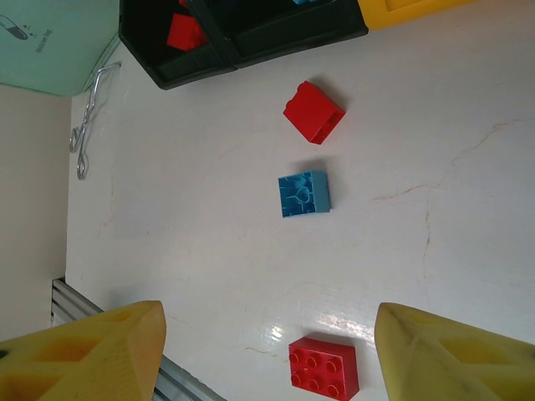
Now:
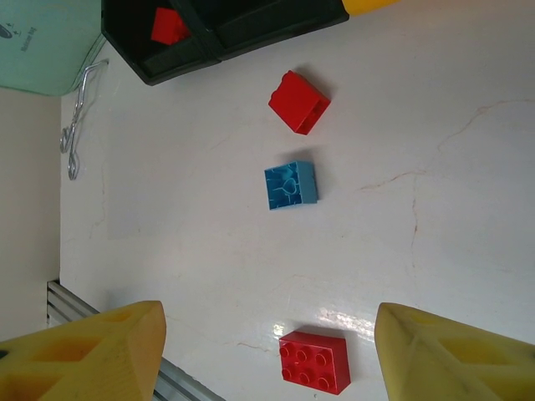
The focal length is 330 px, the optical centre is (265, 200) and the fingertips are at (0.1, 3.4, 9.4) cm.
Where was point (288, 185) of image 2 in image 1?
[301, 193]
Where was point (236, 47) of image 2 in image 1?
[253, 56]
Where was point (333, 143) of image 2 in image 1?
[347, 153]
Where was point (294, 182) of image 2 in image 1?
[307, 191]
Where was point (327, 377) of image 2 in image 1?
[336, 384]
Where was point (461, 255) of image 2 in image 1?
[473, 268]
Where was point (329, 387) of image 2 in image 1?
[339, 394]
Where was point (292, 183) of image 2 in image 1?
[305, 191]
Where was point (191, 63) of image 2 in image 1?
[207, 69]
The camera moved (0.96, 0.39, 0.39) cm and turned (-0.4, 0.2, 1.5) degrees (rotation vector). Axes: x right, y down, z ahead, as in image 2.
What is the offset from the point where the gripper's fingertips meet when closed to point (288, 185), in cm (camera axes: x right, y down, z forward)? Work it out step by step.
In image 1: (301, 193)
Lens distortion: small
Without the rotation = (301, 193) rotated by (0.4, -0.2, -1.5) degrees = (300, 190)
Parallax in x = 300 - 288 = 12 px
Pixels from centre = 300 - 265 = 35 px
Depth = (focal length * move right - pixels from centre * move ahead) / parallax = (330 * 0.96 - 35 * 0.39) / 12 = (316.8 - 13.65) / 12 = 303.15 / 12 = 25.3 cm
Right of the camera = (x - centre x) * depth / focal length = (288 - 265) * 25.3 / 330 = 1.8 cm
Down from the camera = (y - centre y) * depth / focal length = (185 - 200) * 25.3 / 330 = -1.1 cm
Offset = (right, down, depth) - fingertips = (1.8, -1.1, 25.3) - (0.1, 3.4, 9.4) = (1.7, -4.5, 15.9) cm
Between the fingers? no
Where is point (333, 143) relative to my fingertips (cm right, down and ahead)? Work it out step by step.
In image 1: (347, 153)
Lens distortion: small
Without the rotation = (347, 153) rotated by (0.4, -0.2, -1.5) degrees = (345, 149)
Parallax in x = 345 - 333 = 12 px
Pixels from centre = 345 - 265 = 80 px
Depth = (focal length * move right - pixels from centre * move ahead) / parallax = (330 * 0.96 - 80 * 0.39) / 12 = (316.8 - 31.2) / 12 = 285.6 / 12 = 23.8 cm
Right of the camera = (x - centre x) * depth / focal length = (333 - 265) * 23.8 / 330 = 4.9 cm
Down from the camera = (y - centre y) * depth / focal length = (143 - 200) * 23.8 / 330 = -4.1 cm
Offset = (right, down, depth) - fingertips = (4.9, -4.1, 23.8) - (0.1, 3.4, 9.4) = (4.8, -7.5, 14.4) cm
Between the fingers? no
